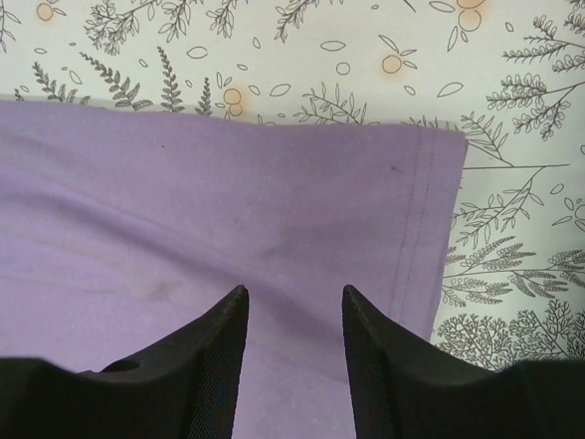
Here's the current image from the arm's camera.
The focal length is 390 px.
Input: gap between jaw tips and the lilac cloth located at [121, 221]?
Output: 0.129 metres
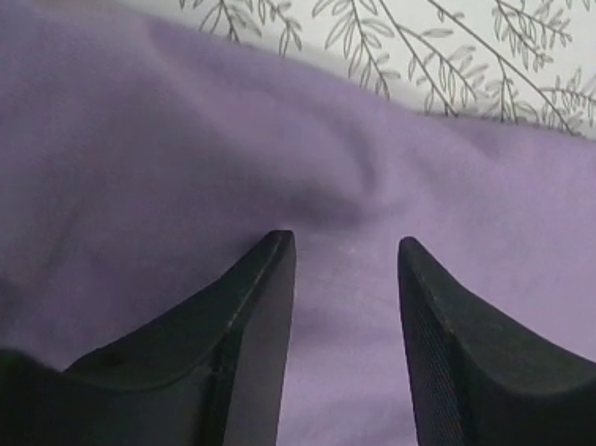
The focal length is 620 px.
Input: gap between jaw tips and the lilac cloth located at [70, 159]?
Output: 0.064 metres
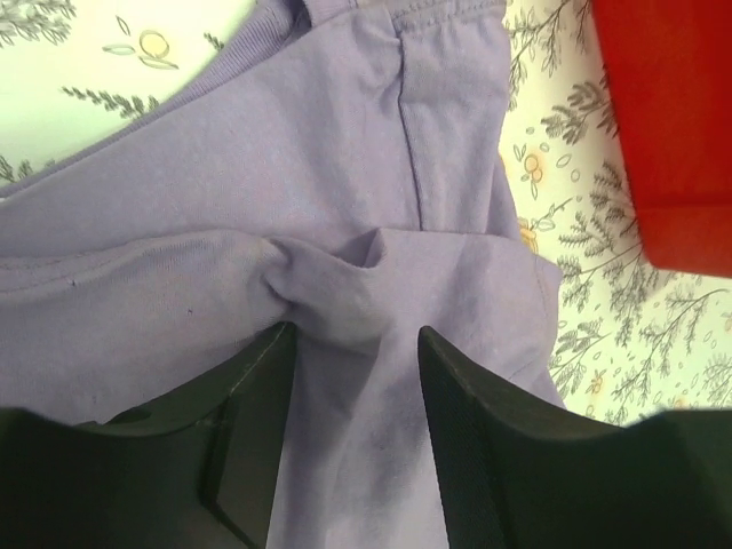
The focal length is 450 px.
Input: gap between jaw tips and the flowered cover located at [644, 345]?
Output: 0.210 metres
